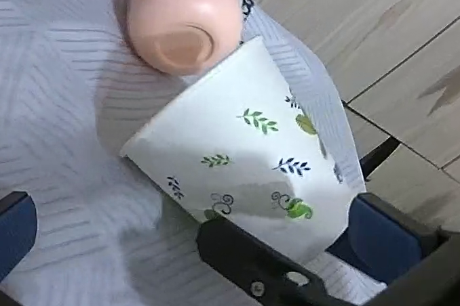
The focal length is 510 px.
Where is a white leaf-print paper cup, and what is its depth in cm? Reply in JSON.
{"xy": [233, 148], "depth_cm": 16.7}
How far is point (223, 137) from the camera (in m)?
0.167
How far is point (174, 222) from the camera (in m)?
0.204
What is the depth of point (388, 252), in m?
0.117
